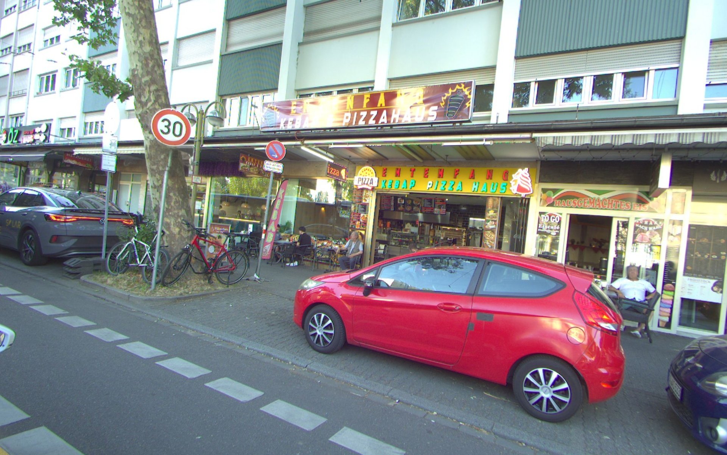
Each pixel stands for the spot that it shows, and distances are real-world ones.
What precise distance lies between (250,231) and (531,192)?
919 centimetres

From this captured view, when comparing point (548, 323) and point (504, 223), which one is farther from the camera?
point (504, 223)

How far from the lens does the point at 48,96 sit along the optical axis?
22396 mm

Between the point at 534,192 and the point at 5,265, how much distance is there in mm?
11529

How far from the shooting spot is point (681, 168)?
7524mm

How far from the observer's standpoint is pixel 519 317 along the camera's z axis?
3583mm

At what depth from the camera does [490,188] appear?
366 inches

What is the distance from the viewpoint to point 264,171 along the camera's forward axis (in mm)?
12063

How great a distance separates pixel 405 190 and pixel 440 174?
3.53 ft

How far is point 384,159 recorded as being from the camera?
10713 millimetres

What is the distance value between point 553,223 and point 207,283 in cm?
760

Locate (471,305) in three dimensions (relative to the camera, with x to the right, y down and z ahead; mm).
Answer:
(1077, 653, 3772)

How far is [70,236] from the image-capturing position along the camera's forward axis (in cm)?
758

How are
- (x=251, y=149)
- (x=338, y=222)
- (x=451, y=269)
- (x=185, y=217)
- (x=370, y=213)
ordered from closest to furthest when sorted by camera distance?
(x=451, y=269) → (x=185, y=217) → (x=370, y=213) → (x=251, y=149) → (x=338, y=222)

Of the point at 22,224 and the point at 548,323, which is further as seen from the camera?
the point at 22,224

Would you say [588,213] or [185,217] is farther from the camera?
[588,213]

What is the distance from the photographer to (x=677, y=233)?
24.7ft

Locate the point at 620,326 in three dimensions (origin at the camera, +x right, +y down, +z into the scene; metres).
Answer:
(2.33, 0.78, 3.43)

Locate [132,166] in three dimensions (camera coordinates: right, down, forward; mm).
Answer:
(-10896, -3197, 17492)

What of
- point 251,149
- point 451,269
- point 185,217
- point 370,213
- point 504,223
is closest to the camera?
point 451,269

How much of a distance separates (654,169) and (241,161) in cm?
1029

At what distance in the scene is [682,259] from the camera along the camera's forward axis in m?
7.45

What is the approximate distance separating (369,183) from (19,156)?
1875 centimetres
